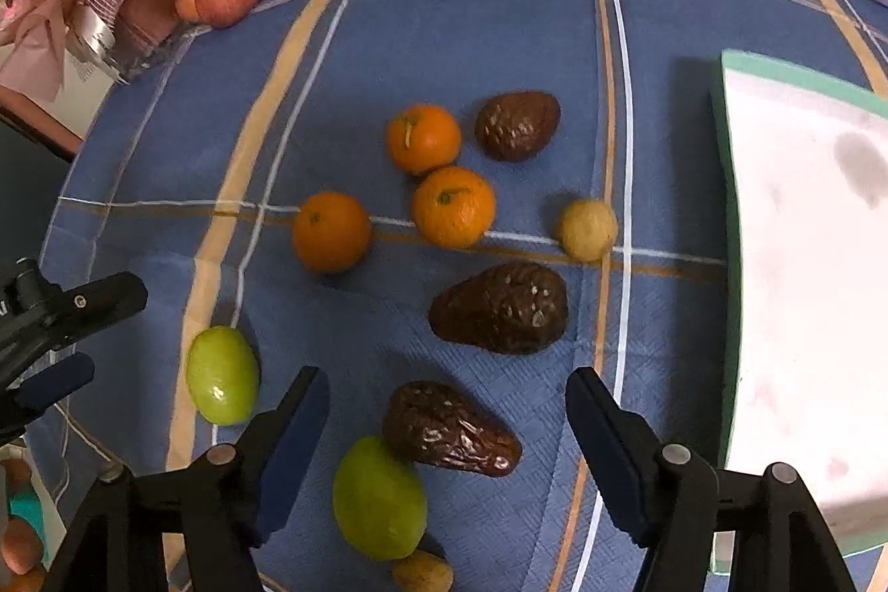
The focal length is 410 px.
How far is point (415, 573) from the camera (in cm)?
13.2
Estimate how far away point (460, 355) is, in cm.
17.4
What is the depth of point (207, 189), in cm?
25.1
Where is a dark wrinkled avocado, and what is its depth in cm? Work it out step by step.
Location: (513, 307)
Endpoints: (498, 266), (498, 352)
Span in pixels = 352 − 266 = 86 px
Real span ≈ 3.3 cm
Distance = focal length × real span / span in pixels = 410 × 3.3 / 86 = 15.7 cm
